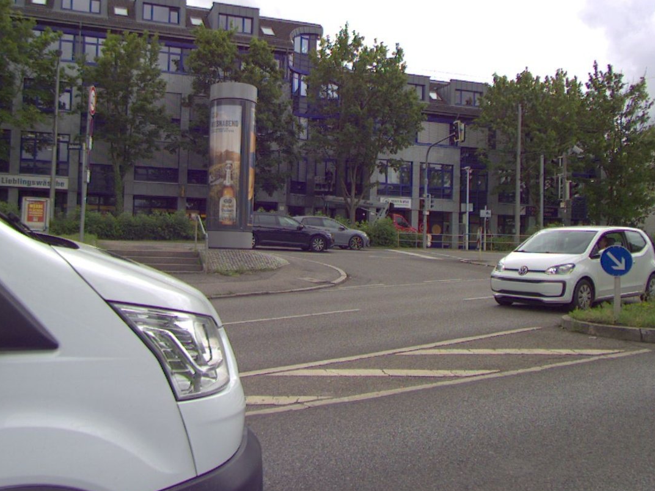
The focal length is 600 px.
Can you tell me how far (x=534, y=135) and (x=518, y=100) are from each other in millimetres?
3240

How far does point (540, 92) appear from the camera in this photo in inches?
1890

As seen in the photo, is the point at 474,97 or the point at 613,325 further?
the point at 474,97

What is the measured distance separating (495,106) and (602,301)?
131 ft

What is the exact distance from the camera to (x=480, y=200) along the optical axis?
5244cm

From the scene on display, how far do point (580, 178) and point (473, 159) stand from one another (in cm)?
857

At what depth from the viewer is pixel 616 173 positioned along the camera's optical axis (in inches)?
1986

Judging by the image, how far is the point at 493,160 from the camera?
47.8m

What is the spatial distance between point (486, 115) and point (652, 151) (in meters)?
16.9

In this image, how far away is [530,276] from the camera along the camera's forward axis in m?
11.8

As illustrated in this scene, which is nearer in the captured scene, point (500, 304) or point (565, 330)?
point (565, 330)

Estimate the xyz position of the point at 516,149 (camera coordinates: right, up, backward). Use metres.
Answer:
(13.92, 6.94, -47.10)

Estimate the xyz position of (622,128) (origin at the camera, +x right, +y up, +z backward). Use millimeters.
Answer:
(21834, 8539, -48259)

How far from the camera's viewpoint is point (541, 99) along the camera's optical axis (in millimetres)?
51500

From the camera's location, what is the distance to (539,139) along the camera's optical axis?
4693cm

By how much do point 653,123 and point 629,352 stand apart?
53285mm

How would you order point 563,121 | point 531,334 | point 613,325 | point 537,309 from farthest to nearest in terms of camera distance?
point 563,121 → point 537,309 → point 613,325 → point 531,334

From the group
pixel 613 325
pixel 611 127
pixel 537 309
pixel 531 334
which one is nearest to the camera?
pixel 531 334

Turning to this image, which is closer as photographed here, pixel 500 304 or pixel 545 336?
pixel 545 336

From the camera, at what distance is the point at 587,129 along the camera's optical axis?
48997mm

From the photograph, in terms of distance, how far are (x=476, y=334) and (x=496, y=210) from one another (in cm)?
4986

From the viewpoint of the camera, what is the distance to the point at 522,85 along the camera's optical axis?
156 feet

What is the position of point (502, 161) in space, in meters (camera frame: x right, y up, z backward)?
(14.40, 6.89, -52.71)
